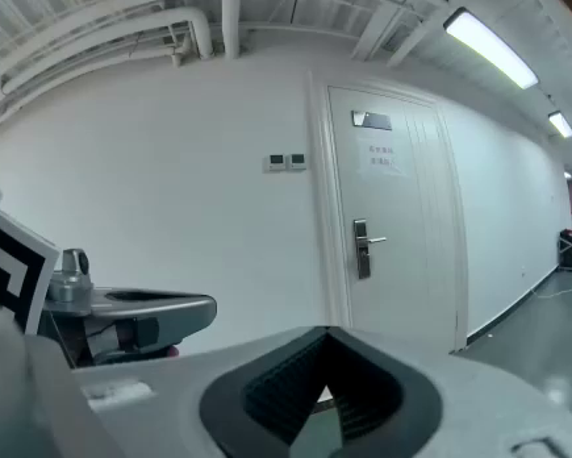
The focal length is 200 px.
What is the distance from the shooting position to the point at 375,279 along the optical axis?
101.2 centimetres

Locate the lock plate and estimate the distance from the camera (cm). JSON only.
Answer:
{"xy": [359, 250], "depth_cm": 100.5}

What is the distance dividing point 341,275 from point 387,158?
0.741 m

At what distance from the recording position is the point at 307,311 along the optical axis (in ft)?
3.183

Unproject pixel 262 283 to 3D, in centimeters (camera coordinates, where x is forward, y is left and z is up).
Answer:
(95.4, 11.7, -26.0)

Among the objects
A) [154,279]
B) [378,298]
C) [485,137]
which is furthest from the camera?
[485,137]

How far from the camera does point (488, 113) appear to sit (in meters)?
1.186

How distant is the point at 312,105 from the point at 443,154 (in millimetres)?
990

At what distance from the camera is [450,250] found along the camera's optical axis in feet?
3.491

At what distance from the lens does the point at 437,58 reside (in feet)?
3.509

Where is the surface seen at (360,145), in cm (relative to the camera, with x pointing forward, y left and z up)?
(103.0, -41.4, 48.4)

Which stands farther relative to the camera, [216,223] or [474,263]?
[474,263]

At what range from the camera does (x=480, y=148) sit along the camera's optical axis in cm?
113.9

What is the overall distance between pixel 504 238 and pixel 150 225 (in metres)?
2.601

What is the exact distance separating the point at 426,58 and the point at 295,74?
125.5cm

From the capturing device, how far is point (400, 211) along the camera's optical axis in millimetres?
1039

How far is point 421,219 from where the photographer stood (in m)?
1.051
